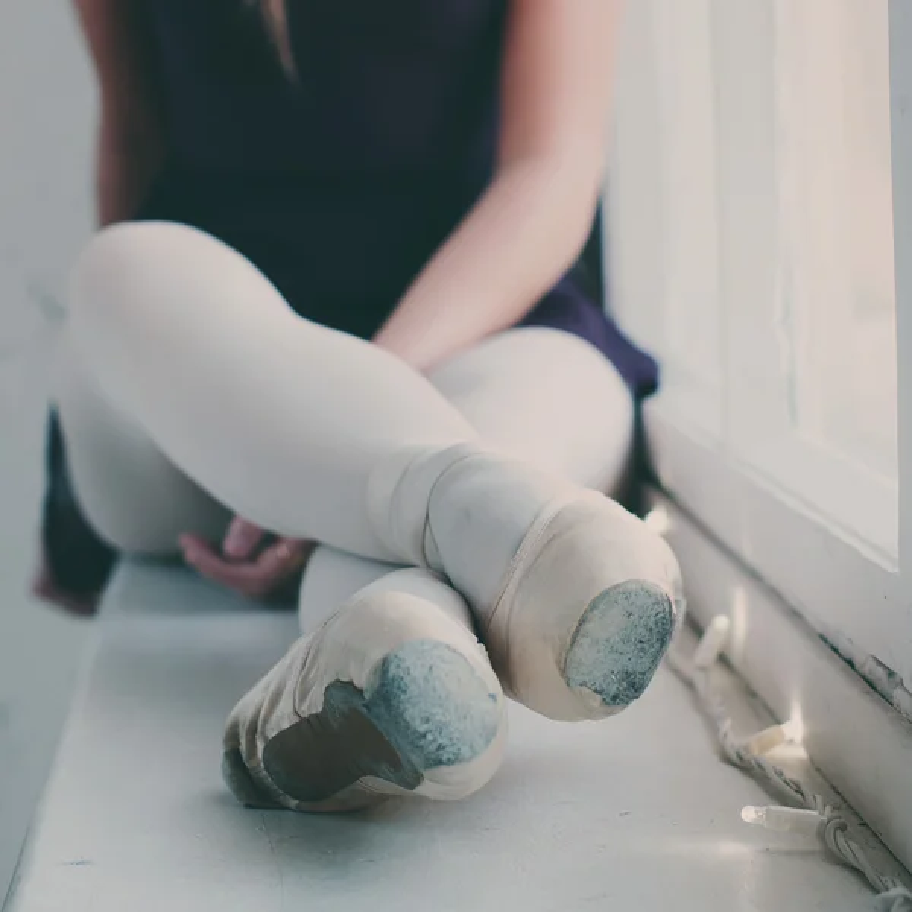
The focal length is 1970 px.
[request] How far would I have to move to get from the pointe shoe seen at <540, 575> to the shoe sole seen at <380, 731> in a straight line? [centimetres]
[reply] about 11.1 centimetres
[request] the depth at the shoe sole seen at <380, 731>? [centimetres]
[reply] about 90.8 centimetres
[request] Guess how far the pointe shoe seen at <540, 575> is from the lens. [centimetres]
[reply] about 95.1 centimetres
